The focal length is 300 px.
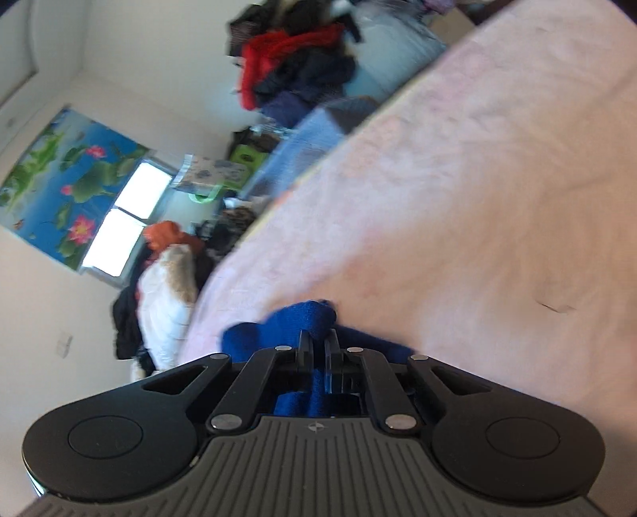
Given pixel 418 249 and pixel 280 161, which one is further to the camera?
pixel 280 161

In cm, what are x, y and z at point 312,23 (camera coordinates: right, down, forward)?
(-1.4, -118.9, 109.9)

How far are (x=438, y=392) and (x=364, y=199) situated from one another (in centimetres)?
22.5

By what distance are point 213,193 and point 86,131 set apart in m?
1.435

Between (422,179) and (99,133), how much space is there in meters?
2.817

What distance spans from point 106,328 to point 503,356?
2274 millimetres

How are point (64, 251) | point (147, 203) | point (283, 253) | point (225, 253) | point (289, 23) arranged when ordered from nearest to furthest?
point (283, 253)
point (225, 253)
point (289, 23)
point (64, 251)
point (147, 203)

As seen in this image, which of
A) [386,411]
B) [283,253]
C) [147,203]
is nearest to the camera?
[386,411]

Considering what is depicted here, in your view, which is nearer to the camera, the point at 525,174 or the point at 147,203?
the point at 525,174

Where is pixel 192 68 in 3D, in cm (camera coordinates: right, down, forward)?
(-101.1, -161.9, 189.9)

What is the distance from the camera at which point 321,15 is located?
108.0 centimetres

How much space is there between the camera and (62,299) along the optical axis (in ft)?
5.052

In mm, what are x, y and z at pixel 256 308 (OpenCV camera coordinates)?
(-75, 54, 373)

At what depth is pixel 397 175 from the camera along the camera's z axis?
0.241m

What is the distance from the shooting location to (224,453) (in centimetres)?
4.9

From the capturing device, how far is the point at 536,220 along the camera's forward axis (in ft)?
0.386

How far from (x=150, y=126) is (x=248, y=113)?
0.942m

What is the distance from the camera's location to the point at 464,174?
0.573ft

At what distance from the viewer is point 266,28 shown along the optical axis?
1.143 meters

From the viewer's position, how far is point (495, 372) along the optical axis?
0.355 feet

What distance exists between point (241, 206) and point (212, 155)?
2146mm

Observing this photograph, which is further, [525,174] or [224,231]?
[224,231]

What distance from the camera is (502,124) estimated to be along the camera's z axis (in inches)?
6.12
